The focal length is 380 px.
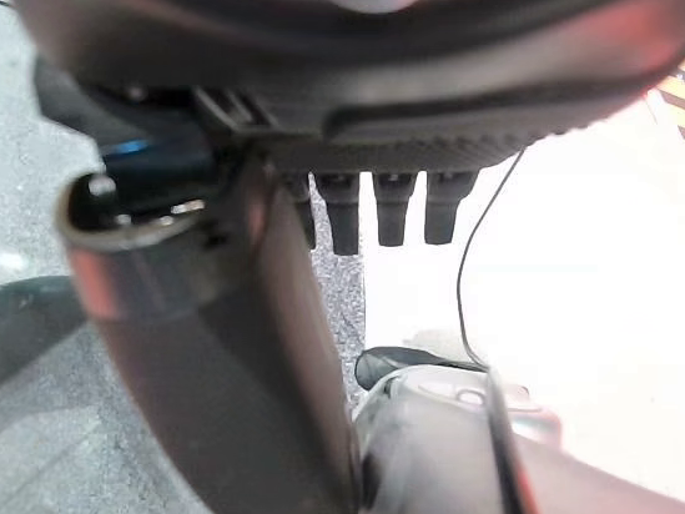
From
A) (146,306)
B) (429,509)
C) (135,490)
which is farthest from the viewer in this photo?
(135,490)

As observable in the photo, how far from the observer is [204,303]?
63 mm

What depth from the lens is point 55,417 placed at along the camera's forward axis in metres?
0.57

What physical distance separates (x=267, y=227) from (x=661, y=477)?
0.68 meters

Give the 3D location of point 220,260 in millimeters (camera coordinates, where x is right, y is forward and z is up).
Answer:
(-20, 61, -1)

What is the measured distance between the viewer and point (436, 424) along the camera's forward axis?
0.384ft

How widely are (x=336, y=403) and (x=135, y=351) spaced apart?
0.161 feet

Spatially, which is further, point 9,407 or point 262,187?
point 9,407

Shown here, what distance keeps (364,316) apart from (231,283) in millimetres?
546

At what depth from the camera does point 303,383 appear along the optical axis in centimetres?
8.2

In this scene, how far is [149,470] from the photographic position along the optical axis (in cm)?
54.4

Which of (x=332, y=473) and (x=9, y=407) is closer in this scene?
(x=332, y=473)

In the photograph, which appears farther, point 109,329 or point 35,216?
point 35,216

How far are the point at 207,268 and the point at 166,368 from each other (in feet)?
0.07

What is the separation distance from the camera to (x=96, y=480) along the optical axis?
54.3cm

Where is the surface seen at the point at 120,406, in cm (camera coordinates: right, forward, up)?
(-34.0, 57.2, -22.8)

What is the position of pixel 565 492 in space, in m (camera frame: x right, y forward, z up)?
(0.050, 0.080, -0.053)

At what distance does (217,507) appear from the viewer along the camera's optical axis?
0.303 ft

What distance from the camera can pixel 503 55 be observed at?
0.156ft

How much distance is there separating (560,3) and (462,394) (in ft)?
0.46

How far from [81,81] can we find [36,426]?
0.74 metres

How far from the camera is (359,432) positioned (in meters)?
0.12

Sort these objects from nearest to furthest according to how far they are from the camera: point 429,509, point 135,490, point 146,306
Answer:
1. point 146,306
2. point 429,509
3. point 135,490
